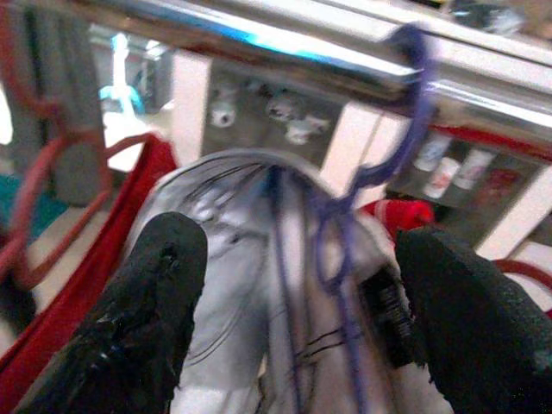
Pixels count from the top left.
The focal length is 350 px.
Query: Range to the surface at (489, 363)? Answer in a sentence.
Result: Measured from the camera, the surface at (489, 363) is 6.5 centimeters away.
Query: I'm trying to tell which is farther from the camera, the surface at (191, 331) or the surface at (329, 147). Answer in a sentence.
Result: Looking at the surface at (191, 331) and the surface at (329, 147), the one further back is the surface at (329, 147).
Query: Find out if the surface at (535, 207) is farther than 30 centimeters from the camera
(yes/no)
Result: Yes
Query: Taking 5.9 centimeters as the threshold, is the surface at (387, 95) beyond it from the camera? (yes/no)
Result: Yes
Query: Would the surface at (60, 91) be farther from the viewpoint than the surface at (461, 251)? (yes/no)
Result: Yes
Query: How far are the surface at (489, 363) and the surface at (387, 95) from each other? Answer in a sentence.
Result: The real-world distance between the surface at (489, 363) and the surface at (387, 95) is approximately 8.3 centimeters.
